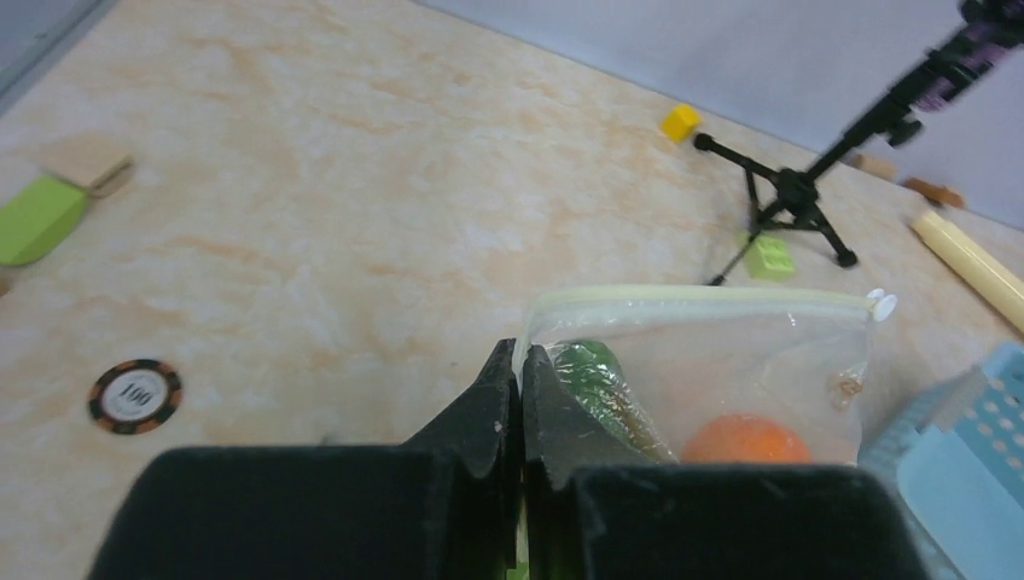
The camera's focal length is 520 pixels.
Question: If y grows downward from the top of the photo, does the green block at (769, 260) have a bigger y than the wooden block at (87, 160)?
Answer: yes

Question: Sliding the wooden block at (87, 160) straight sideways in the image until it meets the yellow block at (680, 121), which direction would it travel: left or right?
Answer: right

Question: Which way does the wooden block at (87, 160) slide in the picture if it's pulled toward the yellow block at (680, 121), right or left?
Answer: right

Question: To hold on to the green block at (769, 260) for as long as possible while panning, which way should the camera go, left or right?
Answer: right

Question: To help a person at the camera spot the green block at (769, 260), should I tell them it's left or right of the poker chip at (137, 392)?
Answer: right

Question: If you crop this photo from the top edge downward, is the green block at (769, 260) the last of the two to be cut away, compared with the yellow block at (680, 121)?
Answer: yes

